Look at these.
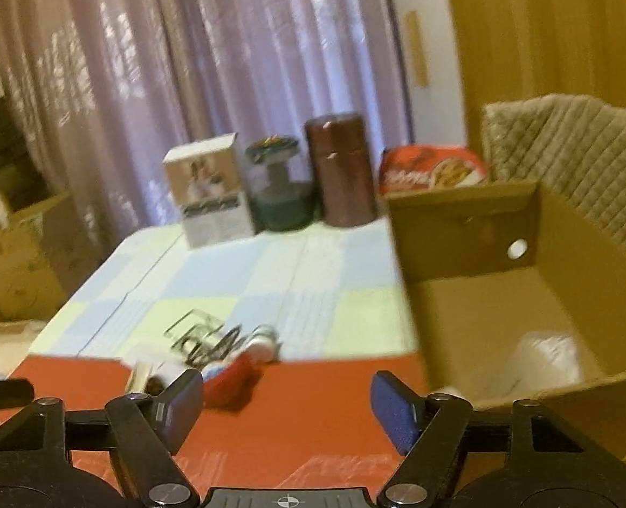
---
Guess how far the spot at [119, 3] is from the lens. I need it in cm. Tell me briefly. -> 133.2 cm, roughly.
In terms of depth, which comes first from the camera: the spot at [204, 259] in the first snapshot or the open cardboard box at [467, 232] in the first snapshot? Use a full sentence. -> That would be the open cardboard box at [467, 232] in the first snapshot.
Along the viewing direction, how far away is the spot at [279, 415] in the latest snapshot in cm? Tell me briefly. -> Maybe 37.7 cm.
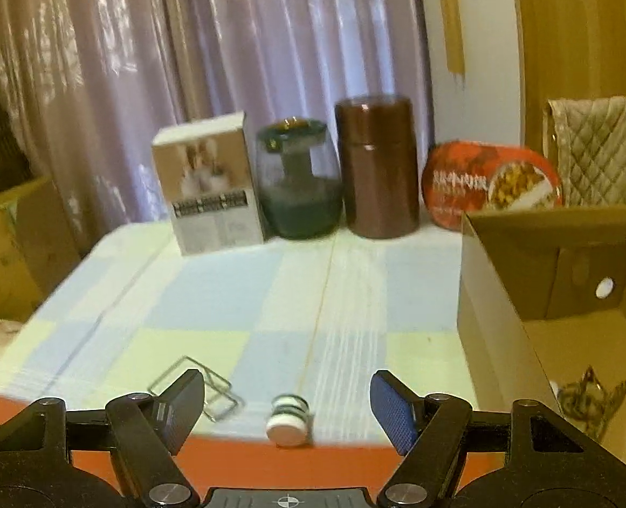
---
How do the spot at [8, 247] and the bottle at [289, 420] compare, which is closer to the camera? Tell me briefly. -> The bottle at [289, 420] is in front.
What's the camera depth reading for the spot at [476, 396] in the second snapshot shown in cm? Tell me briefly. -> Somewhere near 31.1 cm.
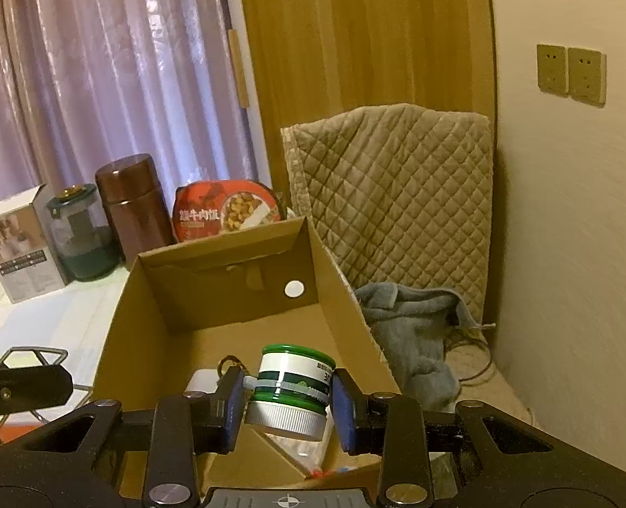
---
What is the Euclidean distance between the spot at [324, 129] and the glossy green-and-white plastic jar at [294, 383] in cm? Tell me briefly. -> 62.3 cm
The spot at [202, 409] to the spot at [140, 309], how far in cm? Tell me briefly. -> It's about 36.7 cm.
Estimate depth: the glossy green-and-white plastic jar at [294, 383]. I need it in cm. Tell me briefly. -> 12.8 cm or so.
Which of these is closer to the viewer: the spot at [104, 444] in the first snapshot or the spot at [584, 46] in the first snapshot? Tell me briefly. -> The spot at [104, 444] in the first snapshot, it seems.
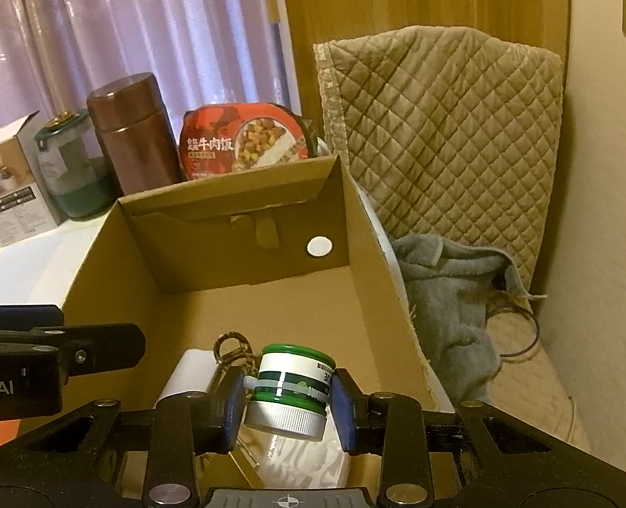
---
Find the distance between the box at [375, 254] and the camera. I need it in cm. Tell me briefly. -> Estimated at 26.0 cm.
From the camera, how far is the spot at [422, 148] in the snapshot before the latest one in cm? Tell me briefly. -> Close to 72.7 cm.
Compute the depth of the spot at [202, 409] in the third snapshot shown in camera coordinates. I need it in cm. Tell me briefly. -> It's roughly 9.5 cm from the lens.
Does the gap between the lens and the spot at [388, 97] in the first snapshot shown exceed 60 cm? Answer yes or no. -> yes
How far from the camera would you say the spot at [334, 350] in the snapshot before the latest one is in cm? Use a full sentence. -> The camera is 45.9 cm from the spot at [334, 350] in the snapshot before the latest one.
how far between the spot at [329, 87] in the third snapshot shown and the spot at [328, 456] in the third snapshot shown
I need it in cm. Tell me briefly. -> 61.2 cm or so.
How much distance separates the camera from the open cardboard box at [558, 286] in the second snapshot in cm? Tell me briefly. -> It's roughly 35.4 cm from the lens.
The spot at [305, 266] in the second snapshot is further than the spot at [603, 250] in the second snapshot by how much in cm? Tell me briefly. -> Depth difference is 20.6 cm.
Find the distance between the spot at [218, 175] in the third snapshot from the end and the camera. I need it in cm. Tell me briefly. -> 54.4 cm or so.
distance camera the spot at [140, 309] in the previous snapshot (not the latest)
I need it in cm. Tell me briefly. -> The depth is 42.2 cm.
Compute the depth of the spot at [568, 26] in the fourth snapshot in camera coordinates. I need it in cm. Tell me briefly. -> I'd say 53.5 cm.
